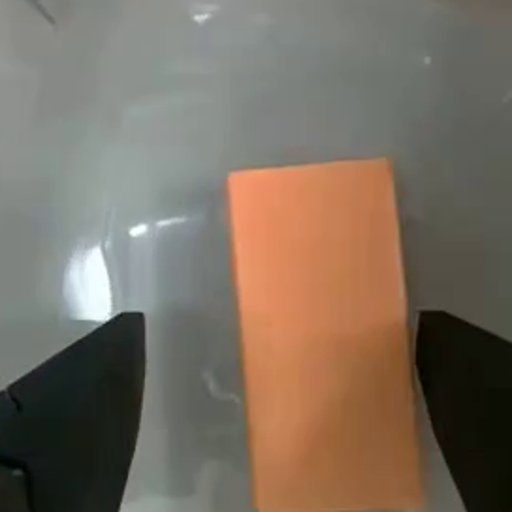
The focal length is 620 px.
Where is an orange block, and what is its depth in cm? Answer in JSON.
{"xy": [320, 228], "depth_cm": 10.0}
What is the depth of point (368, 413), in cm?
9.7
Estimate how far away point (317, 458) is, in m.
0.097
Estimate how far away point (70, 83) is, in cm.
12.7
